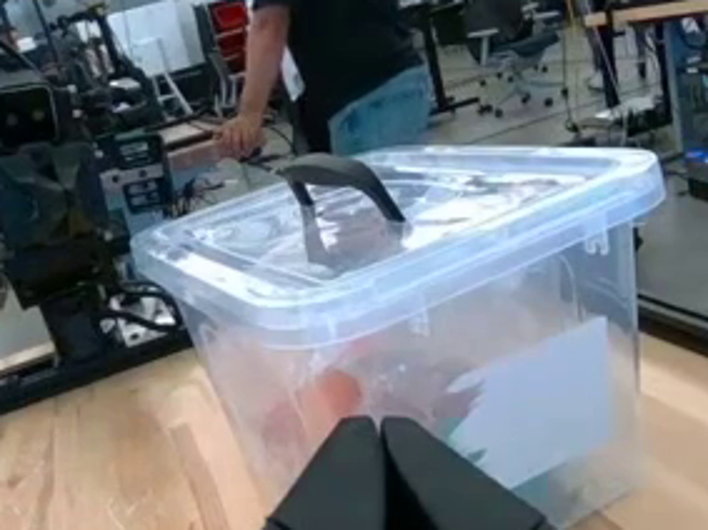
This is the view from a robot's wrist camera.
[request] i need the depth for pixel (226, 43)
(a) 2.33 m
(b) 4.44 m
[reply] (b)
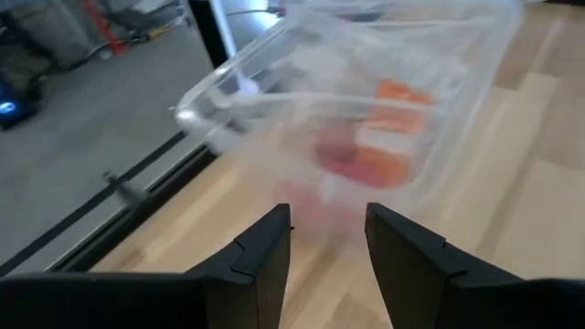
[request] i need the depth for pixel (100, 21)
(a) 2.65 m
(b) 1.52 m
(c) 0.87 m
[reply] (a)
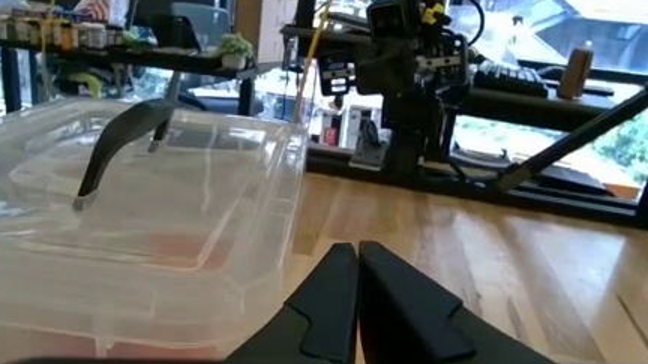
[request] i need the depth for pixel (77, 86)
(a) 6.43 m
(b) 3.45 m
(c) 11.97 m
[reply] (b)
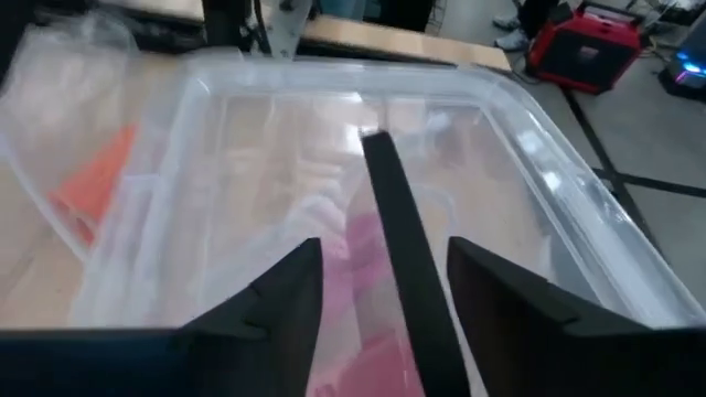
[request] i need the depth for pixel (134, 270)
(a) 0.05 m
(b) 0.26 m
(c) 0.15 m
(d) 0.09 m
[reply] (b)
